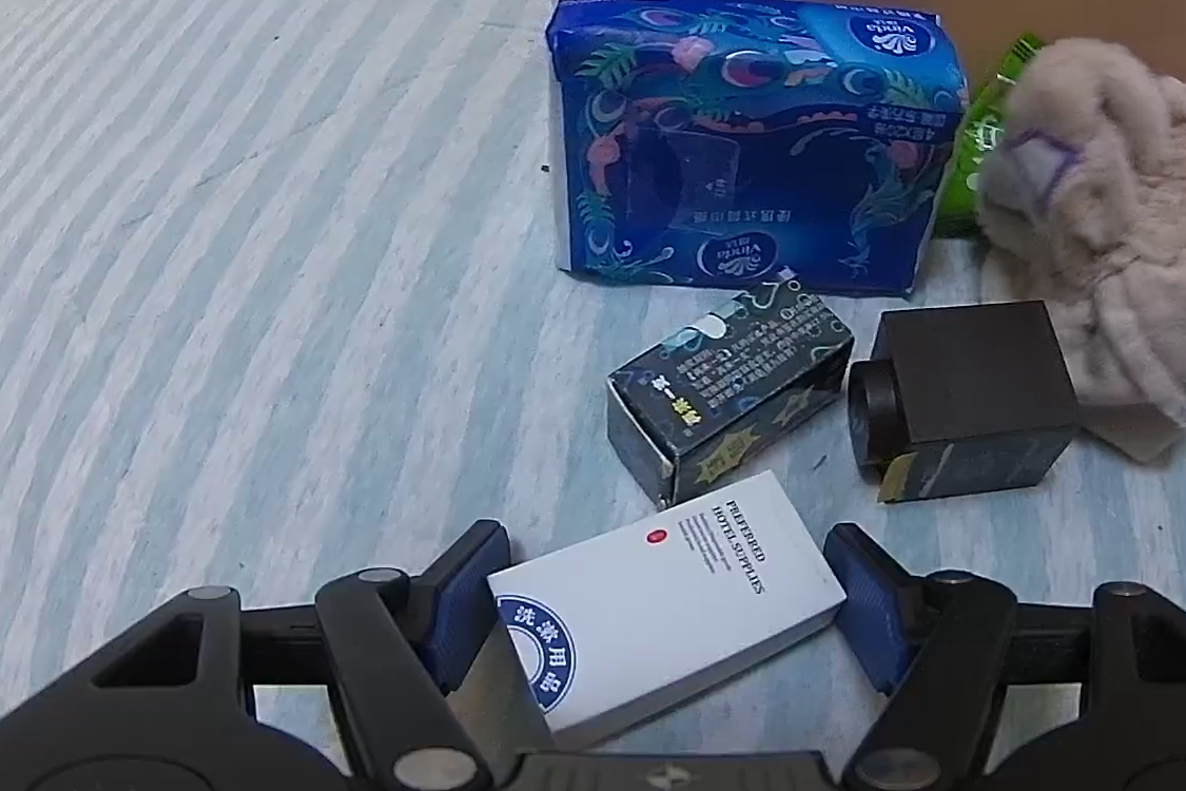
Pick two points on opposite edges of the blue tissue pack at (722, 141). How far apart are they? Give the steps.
Actual span ~ 8.8 cm
Edges: (551, 133), (949, 153)
Span in pixels = sqrt((949 - 551)**2 + (153 - 133)**2) = 399 px
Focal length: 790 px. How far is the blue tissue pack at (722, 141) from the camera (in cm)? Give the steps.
Depth = focal length * actual span / span in pixels = 790 * 8.8 / 399 = 17.4 cm
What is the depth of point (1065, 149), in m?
0.15
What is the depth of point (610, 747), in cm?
12.7
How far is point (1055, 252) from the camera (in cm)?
16.3
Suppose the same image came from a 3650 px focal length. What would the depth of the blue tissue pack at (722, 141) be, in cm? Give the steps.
Depth = focal length * actual span / span in pixels = 3650 * 8.8 / 399 = 80.5 cm
